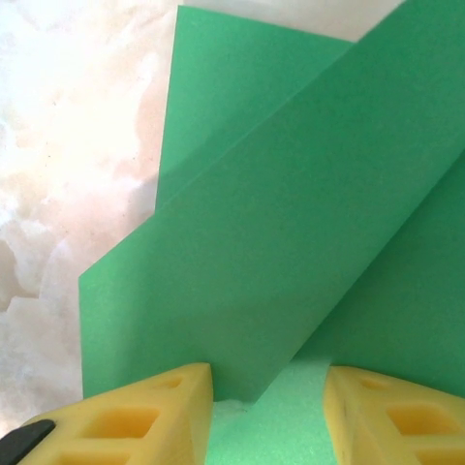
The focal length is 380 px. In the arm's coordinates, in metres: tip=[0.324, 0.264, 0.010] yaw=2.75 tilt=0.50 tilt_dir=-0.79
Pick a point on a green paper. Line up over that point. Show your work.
Green paper: at (227, 280)
Spot straight below the gripper: (274, 380)
Offset right in the image ≈ -0.012 m
Offset up in the image ≈ 0.024 m
Image right, in the arm's axes = (cos(yaw), sin(yaw)) = (cos(2.75), sin(2.75)) = (-0.924, 0.382)
Image up, in the arm's axes = (-sin(yaw), cos(yaw)) = (-0.382, -0.924)
Move = offset right × image right + offset up × image up = -0.012 × (-0.924, 0.382) + 0.024 × (-0.382, -0.924) = (0.002, -0.027) m
New position = tip + move = (0.324, 0.264) + (0.002, -0.027) = (0.326, 0.237) m
Distance to move = √(0.002² + (-0.027)²) = 0.027 m
Lined up before moving (within 0.02 m)? 0.027 ≥ 0.02, so no
